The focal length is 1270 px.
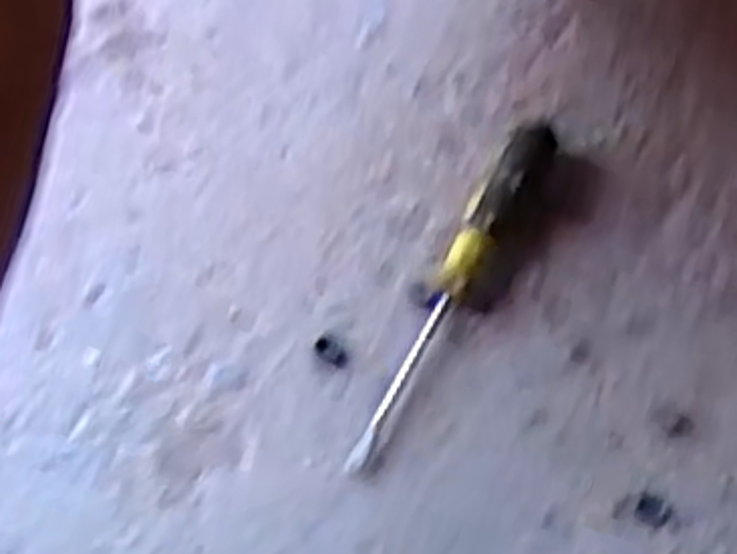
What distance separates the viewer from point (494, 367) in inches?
23.74

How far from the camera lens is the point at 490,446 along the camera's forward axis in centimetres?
59.1

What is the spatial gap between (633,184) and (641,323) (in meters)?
0.075

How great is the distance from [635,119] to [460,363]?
0.524 ft

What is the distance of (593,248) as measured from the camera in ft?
2.043

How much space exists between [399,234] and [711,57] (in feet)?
0.614

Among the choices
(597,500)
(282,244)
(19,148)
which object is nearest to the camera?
(19,148)

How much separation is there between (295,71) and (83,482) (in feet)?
0.783

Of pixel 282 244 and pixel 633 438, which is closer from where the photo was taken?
pixel 633 438

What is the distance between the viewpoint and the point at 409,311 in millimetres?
620

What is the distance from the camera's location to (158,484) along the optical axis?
0.606m

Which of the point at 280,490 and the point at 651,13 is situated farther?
the point at 651,13

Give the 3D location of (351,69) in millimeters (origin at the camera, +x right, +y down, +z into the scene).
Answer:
(-8, -108, 686)

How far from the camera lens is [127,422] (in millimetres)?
619

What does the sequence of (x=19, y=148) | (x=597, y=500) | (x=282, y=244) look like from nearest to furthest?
(x=19, y=148), (x=597, y=500), (x=282, y=244)

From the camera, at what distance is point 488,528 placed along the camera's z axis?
0.577 meters

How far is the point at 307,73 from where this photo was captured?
686 millimetres

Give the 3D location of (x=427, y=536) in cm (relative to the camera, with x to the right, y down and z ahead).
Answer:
(2.7, 12.0, 58.0)

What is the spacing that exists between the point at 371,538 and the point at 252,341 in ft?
0.377

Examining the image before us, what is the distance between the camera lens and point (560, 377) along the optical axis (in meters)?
0.599

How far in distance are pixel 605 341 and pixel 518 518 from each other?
0.315 ft

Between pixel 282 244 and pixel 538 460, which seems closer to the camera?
pixel 538 460

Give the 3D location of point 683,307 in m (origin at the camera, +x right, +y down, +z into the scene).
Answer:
(0.153, 0.014, 0.608)
